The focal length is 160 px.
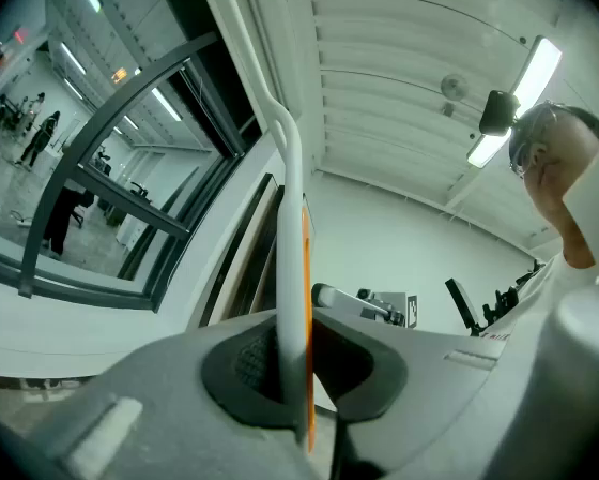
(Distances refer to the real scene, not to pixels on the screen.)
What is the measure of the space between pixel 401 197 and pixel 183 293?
2.67 m

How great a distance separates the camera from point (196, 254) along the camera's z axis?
1.02m

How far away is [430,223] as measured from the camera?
1.87 m

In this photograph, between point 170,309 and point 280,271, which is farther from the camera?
point 170,309

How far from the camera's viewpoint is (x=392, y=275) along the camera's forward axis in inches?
67.76

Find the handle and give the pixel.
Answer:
(291, 227)

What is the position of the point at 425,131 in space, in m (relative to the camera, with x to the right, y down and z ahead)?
(1.315, -1.108, 1.237)

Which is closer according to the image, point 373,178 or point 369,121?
point 369,121

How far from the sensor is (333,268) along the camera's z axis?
71.54 inches

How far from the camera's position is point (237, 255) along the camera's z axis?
1.06 metres

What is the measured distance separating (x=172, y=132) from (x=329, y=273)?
4.82 meters

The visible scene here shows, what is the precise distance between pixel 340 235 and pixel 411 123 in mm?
1473

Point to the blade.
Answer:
(239, 24)

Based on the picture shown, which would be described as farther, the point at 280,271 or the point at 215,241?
the point at 215,241

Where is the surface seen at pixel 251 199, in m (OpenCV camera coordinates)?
(-0.354, -0.297, 1.158)

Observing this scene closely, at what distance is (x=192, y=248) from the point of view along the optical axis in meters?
1.04

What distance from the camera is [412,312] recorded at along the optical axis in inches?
9.77

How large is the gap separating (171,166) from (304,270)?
4.57m

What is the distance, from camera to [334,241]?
192.4 cm
